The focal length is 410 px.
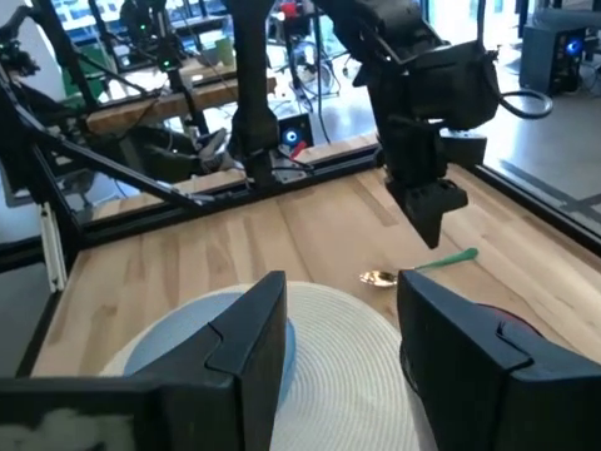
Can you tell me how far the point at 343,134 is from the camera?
3213 millimetres

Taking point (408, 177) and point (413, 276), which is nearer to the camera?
point (413, 276)

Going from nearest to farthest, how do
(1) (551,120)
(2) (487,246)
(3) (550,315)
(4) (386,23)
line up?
(4) (386,23) → (3) (550,315) → (2) (487,246) → (1) (551,120)

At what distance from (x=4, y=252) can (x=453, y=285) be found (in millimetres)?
776

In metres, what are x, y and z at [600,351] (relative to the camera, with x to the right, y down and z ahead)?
(0.299, 0.126, 0.396)

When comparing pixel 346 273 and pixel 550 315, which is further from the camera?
pixel 346 273

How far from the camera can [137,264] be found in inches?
26.62

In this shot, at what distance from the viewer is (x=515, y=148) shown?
2.56 m

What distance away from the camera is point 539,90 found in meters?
3.17

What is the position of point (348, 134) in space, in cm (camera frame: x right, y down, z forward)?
(38.0, -71.3, 319.3)

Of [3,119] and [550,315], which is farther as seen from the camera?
[3,119]

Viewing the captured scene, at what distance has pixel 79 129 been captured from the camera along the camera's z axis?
5.423 ft

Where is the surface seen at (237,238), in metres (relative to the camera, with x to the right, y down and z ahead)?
(-0.106, 0.022, 0.692)

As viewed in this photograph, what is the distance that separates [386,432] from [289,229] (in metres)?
0.38

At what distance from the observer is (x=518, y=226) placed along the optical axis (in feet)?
1.91

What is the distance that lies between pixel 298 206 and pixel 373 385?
395 millimetres

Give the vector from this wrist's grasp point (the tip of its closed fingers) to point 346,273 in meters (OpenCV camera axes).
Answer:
(0.050, 0.049, 0.458)

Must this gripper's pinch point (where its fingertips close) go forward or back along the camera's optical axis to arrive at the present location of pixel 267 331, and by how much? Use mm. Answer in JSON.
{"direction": "back", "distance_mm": 32}

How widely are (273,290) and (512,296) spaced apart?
0.47m

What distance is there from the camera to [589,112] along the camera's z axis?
2784 mm

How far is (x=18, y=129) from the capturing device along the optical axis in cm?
62.4

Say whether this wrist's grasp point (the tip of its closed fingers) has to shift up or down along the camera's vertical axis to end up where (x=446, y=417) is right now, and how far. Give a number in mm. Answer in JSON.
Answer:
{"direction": "down", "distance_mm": 20}

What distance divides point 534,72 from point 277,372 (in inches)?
150.76

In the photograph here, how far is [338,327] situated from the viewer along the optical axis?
0.48 m

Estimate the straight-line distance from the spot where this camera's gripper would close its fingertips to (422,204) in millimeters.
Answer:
314

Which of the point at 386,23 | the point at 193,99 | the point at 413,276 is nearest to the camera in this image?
the point at 413,276

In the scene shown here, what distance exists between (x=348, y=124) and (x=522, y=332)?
11.230 feet
